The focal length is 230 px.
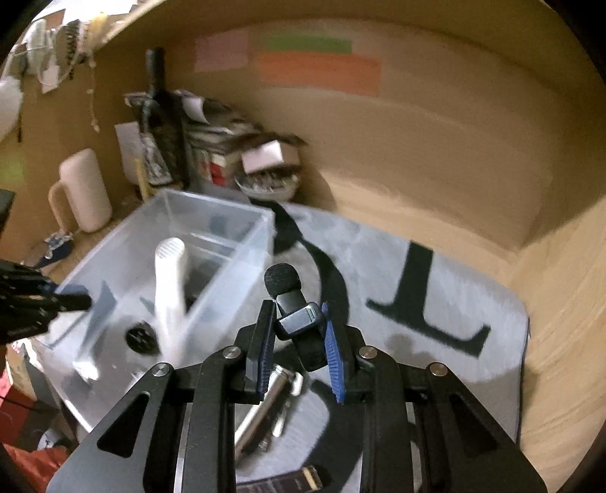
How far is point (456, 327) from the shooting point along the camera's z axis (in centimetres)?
22.6

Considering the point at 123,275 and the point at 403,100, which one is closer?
the point at 123,275

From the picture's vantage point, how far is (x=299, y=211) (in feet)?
1.20

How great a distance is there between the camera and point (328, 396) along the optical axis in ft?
0.58

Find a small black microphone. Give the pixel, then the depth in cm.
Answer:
[291, 299], 11.8 cm

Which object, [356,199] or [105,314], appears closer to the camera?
[105,314]

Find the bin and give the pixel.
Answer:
(227,288)

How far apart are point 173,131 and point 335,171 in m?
0.28

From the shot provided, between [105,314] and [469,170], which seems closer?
[105,314]

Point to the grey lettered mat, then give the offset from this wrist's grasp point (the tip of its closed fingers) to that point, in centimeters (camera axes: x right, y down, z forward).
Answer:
[435,322], offset (16.3, 4.8, 10.4)

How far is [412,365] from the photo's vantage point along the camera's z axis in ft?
0.65

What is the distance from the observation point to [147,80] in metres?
0.33

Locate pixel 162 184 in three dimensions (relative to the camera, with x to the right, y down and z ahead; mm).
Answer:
(-213, -107, 316)

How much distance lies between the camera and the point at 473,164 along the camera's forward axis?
25.8 centimetres

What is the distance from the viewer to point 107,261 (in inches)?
7.90

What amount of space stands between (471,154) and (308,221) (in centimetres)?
27.9

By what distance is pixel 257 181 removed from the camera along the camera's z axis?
0.36m

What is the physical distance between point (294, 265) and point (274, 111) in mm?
279

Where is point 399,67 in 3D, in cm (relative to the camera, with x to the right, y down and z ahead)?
(14.5, -26.0, 23.0)

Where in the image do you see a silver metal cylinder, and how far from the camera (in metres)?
(261, 409), 0.154 metres

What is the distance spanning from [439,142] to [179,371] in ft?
1.25
